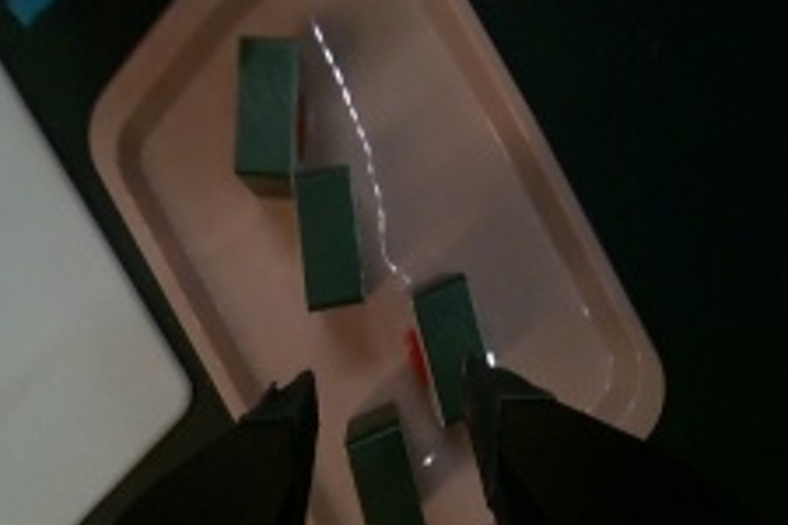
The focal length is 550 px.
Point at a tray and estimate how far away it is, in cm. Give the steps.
Position in the image: (453, 173)
Edge pixels: (203, 361), (553, 162)
Span in pixels = sqrt((553 - 203)^2 + (361 - 162)^2) = 403 px
Real span ≈ 15.2 cm
Distance from the camera = focal length * real span / span in pixels = 550 * 15.2 / 403 = 20.7 cm
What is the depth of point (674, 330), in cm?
23.1
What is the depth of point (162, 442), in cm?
22.6
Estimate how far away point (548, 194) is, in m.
0.220
